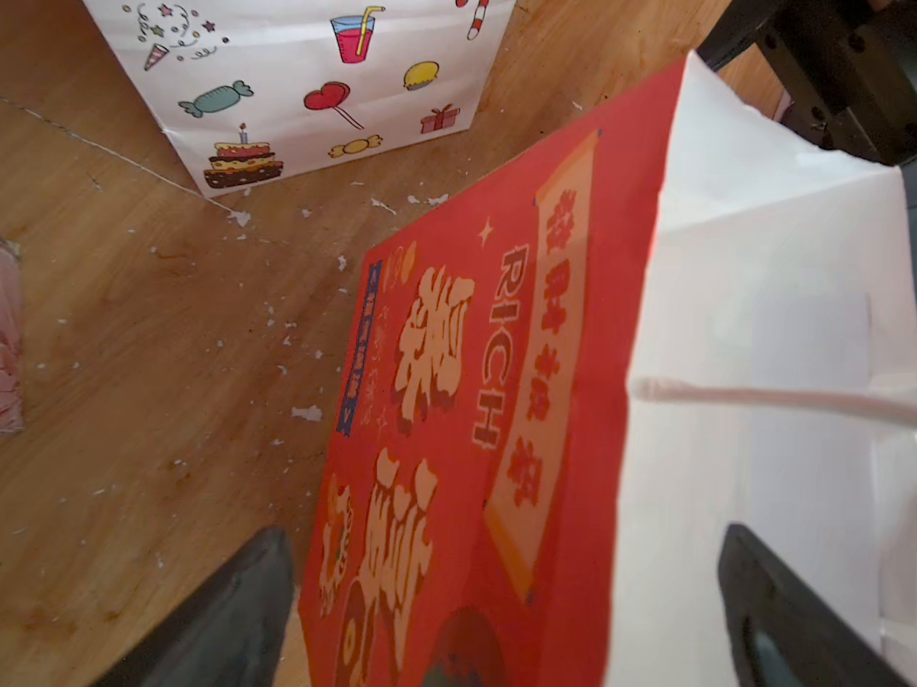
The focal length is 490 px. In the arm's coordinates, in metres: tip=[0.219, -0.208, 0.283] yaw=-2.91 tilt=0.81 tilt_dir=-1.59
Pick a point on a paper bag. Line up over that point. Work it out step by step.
Paper bag: pixel (434, 597)
Going straight down, the gripper lands at: (475, 524)
Gap right in the picture: about -0.008 m
Gap up in the picture: about -0.019 m
Picture right, in the arm's axes = (cos(yaw), sin(yaw)) = (cos(-2.91), sin(-2.91)) = (-0.973, -0.230)
Picture up, in the arm's axes = (-sin(yaw), cos(yaw)) = (0.230, -0.973)
Move = gap right * picture right + gap up * picture up = -0.008 * (-0.973, -0.230) + (-0.019) * (0.230, -0.973) = (0.003, 0.020) m
Goal = tip + move = (0.219, -0.208) + (0.003, 0.020) = (0.222, -0.188) m
Distance to move = sqrt(0.003^2 + 0.020^2) = 0.02022 m
Already lined up (within 0.02 m)? 0.02022 >= 0.02, so no
